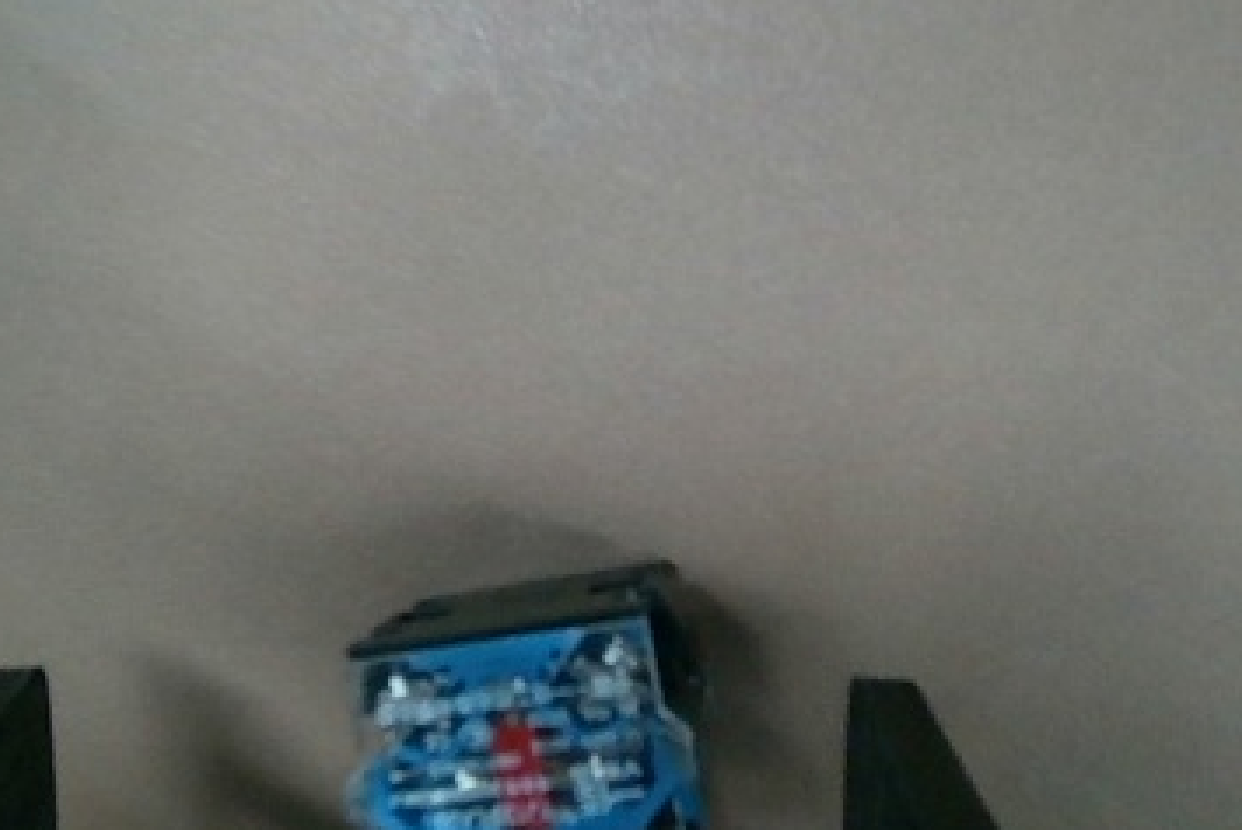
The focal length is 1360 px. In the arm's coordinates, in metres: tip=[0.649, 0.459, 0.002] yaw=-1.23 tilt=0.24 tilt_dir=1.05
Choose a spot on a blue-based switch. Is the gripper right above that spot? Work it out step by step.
Blue-based switch: pixel (512, 786)
Where the gripper would land: (462, 708)
Gap right in the picture ≈ 0.012 m
Gap up in the picture ≈ 0.000 m
Picture right, in the arm's axes = (cos(yaw), sin(yaw)) = (cos(-1.23), sin(-1.23)) = (0.334, -0.942)
Picture up, in the arm's axes = (-sin(yaw), cos(yaw)) = (0.942, 0.334)
Move = gap right · picture right + gap up · picture up = 0.012 · (0.334, -0.942) + 0.000 · (0.942, 0.334) = (0.004, -0.011) m
New position = tip + move = (0.649, 0.459) + (0.004, -0.011) = (0.653, 0.448) m
Length of the move = √(0.004² + (-0.011)²) = 0.012 m
Lined up (within 0.02 m)? 0.012 < 0.02, so yes
